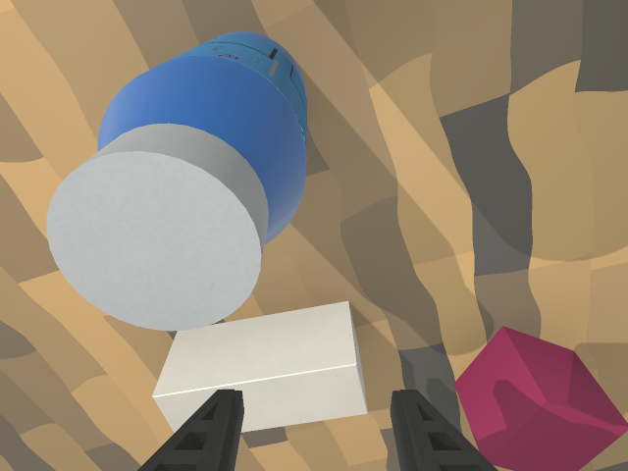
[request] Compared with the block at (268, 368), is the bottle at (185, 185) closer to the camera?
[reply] Yes.
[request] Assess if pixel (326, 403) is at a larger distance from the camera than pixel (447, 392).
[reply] No.
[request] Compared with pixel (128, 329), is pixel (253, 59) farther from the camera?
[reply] No.
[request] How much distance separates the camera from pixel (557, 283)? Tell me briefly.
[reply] Approximately 19.1 centimeters.
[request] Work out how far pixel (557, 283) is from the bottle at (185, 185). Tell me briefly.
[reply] ~18.8 centimeters
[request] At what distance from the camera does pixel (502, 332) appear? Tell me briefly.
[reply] About 20.2 centimeters from the camera.
